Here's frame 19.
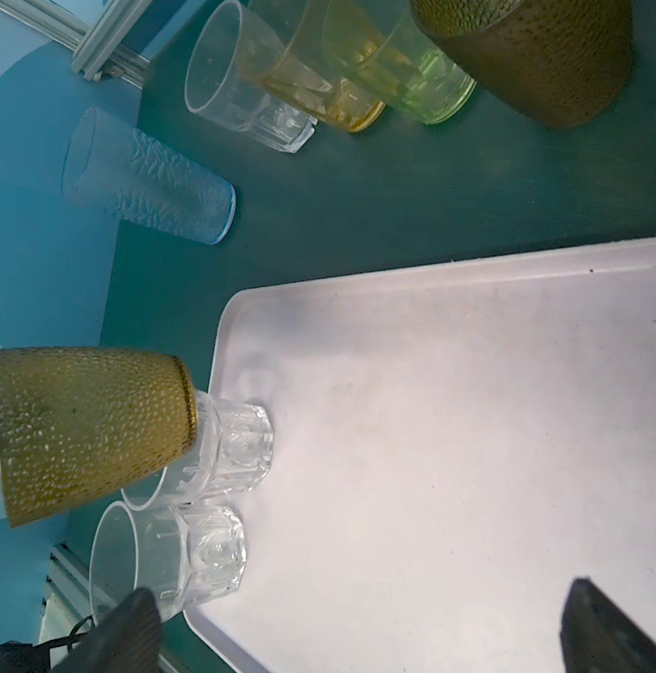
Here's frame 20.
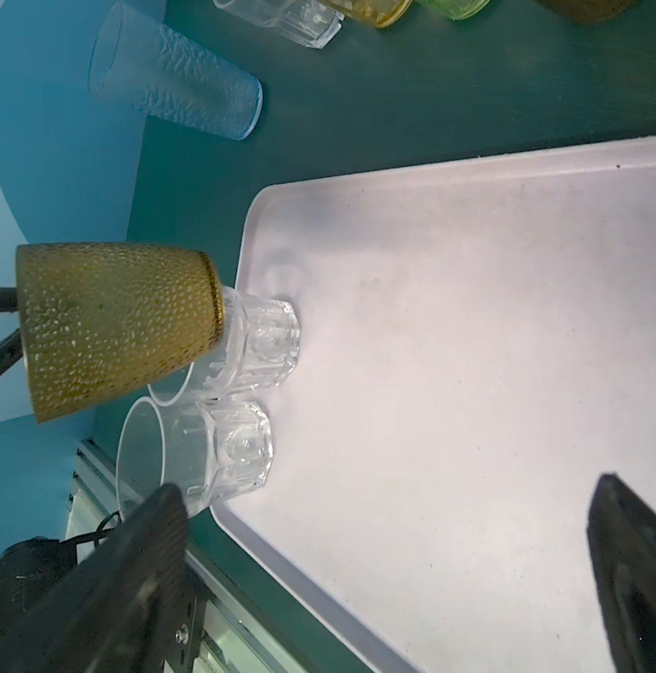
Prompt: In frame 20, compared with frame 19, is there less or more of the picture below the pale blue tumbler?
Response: more

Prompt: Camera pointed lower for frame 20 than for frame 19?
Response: yes

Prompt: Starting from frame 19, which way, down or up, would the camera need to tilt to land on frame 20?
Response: down

